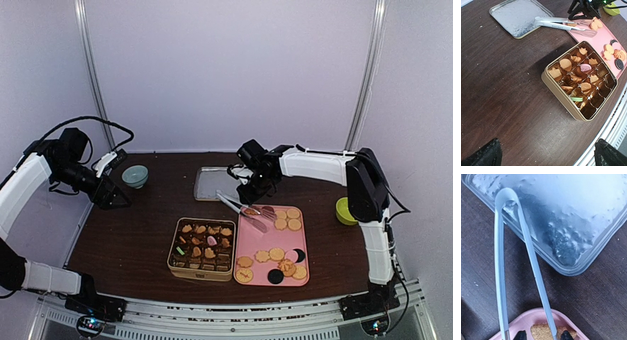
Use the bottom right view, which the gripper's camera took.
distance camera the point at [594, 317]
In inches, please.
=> 5.6
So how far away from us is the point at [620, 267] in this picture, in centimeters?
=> 14.6
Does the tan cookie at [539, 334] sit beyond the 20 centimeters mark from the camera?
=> nope
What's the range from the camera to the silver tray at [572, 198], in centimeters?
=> 14.5
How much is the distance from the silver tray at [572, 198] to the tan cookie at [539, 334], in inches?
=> 5.8
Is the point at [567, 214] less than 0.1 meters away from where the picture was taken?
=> nope
